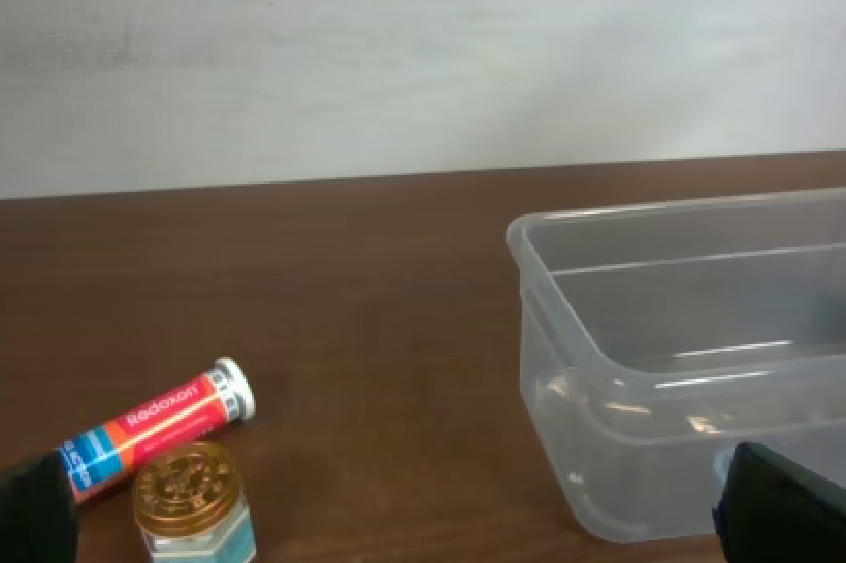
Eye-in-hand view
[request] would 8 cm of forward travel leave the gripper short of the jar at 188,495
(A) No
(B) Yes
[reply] B
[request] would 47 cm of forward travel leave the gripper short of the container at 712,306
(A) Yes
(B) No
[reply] B
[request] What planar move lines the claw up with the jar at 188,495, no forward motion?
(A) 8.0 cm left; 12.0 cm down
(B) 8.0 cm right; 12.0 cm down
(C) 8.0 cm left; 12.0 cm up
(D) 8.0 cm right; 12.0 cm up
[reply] A
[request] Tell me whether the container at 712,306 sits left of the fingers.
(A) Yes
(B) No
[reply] B
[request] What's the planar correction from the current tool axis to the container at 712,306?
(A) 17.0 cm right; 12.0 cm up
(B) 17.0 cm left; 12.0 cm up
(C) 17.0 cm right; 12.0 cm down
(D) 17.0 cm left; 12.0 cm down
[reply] C
